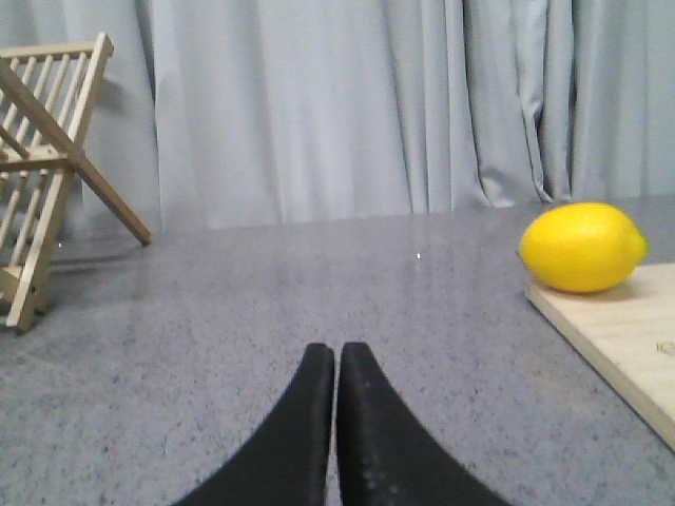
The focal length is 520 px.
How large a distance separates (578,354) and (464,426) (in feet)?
0.37

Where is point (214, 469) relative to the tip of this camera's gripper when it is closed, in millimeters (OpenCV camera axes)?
(-65, 92, 160)

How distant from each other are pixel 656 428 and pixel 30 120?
547 mm

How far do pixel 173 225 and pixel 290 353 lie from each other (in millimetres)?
466

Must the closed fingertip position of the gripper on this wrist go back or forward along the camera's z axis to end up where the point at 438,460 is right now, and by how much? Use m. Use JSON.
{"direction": "back", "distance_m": 0.043}

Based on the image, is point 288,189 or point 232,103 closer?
point 232,103

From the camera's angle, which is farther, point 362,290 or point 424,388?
point 362,290

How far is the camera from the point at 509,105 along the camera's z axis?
72.6 cm

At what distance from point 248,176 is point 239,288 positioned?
27.8 centimetres

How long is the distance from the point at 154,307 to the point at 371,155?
0.39 metres

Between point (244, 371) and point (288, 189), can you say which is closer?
point (244, 371)

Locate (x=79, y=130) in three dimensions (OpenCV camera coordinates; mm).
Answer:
(-294, -116, 596)

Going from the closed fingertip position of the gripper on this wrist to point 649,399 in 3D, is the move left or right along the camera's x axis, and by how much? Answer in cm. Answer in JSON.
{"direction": "right", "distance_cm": 16.2}

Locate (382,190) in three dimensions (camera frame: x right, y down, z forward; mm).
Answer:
(66, -63, 780)

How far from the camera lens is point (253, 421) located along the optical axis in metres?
0.31

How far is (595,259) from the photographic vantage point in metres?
0.37

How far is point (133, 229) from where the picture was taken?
700mm

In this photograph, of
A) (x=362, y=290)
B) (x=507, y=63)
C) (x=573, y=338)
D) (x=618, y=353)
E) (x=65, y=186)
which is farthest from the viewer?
(x=507, y=63)

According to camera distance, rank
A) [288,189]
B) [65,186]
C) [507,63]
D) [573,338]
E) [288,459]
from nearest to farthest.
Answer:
[288,459] < [573,338] < [65,186] < [507,63] < [288,189]

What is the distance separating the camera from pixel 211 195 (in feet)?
2.56

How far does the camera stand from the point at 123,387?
0.36 metres

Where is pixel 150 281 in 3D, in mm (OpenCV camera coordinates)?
(-209, 56, 581)

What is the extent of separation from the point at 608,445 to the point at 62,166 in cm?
54.4

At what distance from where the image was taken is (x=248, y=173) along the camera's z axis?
0.77m

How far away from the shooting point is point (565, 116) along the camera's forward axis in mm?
737

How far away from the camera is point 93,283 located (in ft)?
1.95

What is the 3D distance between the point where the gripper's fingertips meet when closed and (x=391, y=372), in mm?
246
